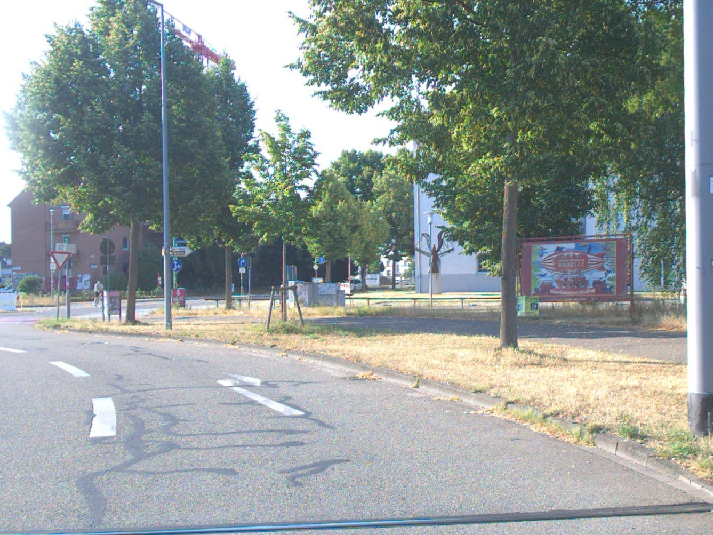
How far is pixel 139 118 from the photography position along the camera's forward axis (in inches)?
1156

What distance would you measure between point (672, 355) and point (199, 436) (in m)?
10.0

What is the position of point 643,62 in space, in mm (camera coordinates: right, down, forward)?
(4177, -2848, 12261)

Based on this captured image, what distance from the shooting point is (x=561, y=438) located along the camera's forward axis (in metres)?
8.30

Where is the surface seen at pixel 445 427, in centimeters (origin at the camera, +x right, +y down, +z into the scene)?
(94, 162, 908)

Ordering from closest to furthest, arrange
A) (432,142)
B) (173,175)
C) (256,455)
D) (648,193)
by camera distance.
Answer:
(256,455)
(432,142)
(648,193)
(173,175)

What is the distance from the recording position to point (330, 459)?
24.7ft

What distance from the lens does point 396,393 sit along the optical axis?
474 inches

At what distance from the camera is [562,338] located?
19.8 metres

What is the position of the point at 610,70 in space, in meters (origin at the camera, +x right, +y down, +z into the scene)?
(4.32, -3.18, 14.34)

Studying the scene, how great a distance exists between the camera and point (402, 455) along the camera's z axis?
25.2 ft

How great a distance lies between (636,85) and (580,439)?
651 centimetres

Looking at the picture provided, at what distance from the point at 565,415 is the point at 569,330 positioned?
13665 millimetres

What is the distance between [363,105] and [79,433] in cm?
943

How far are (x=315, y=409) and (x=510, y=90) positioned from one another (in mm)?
5599

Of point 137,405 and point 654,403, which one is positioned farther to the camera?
point 137,405

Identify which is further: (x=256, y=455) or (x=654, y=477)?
(x=256, y=455)

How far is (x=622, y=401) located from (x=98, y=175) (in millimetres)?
22006

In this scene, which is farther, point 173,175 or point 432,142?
point 173,175

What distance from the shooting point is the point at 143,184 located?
2808cm

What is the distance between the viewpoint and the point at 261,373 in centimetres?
1524

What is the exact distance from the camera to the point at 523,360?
14.3 m

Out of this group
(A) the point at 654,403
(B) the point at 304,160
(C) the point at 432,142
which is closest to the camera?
(A) the point at 654,403
